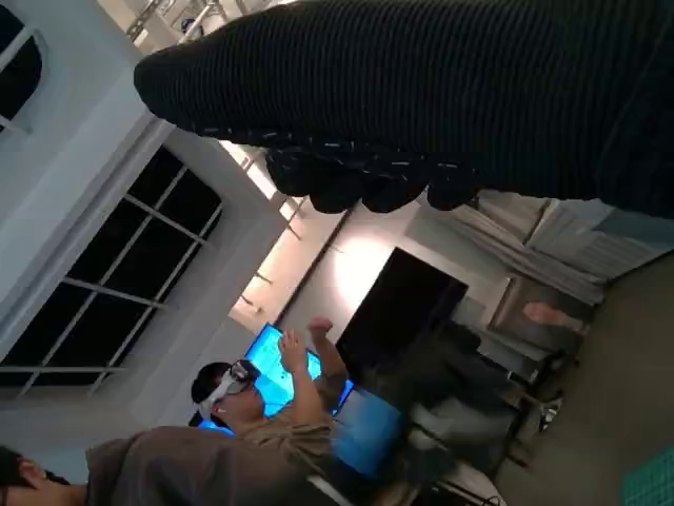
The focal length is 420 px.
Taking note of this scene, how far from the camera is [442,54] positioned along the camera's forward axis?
6.9cm

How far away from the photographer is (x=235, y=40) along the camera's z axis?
8.1 cm

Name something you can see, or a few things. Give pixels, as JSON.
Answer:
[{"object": "headset", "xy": [241, 372]}]

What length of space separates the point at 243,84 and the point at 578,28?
0.184 ft

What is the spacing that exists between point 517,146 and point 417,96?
1.8 cm

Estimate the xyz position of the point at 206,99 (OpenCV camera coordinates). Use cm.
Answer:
(-2.5, -3.0, 8.3)

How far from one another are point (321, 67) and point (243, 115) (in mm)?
19

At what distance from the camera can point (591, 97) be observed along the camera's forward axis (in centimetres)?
6.2

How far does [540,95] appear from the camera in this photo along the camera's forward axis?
0.214 ft

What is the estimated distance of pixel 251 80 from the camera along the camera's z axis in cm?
7.9

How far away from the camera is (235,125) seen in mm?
84

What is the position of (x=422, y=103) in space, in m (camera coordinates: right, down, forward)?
(0.015, -0.025, 0.072)

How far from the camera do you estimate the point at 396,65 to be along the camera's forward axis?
0.233ft

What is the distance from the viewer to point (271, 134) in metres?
0.084
